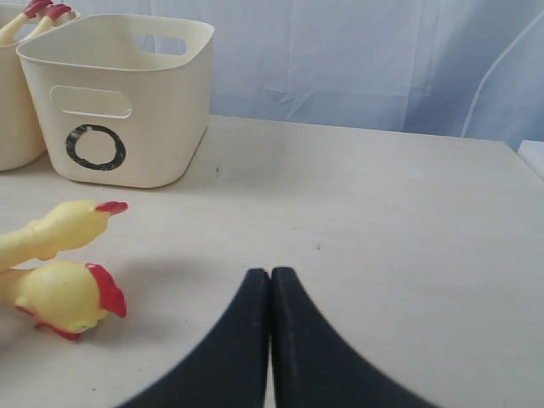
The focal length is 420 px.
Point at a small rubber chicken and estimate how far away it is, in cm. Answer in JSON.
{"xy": [66, 295], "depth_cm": 29.5}
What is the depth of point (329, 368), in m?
0.07
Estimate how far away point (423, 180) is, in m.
0.56
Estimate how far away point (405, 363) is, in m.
0.32
